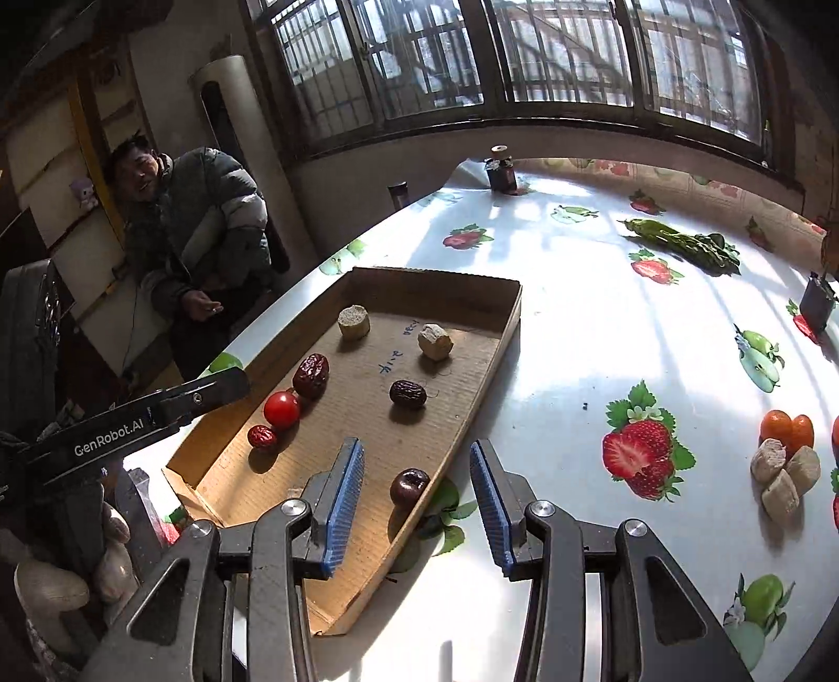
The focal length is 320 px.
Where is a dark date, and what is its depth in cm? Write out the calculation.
Pixel: (313, 372)
Endpoints: (301, 396), (324, 355)
Span in pixels = √((324 − 301)² + (396 − 355)²) = 47 px
Physical span ≈ 4.2 cm
Distance = focal length × physical span / span in pixels = 320 × 4.2 / 47 = 28.6 cm
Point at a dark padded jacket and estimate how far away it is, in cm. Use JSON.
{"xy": [199, 235], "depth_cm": 80.3}
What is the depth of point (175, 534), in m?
0.180
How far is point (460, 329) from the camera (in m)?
0.296
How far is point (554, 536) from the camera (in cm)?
6.2
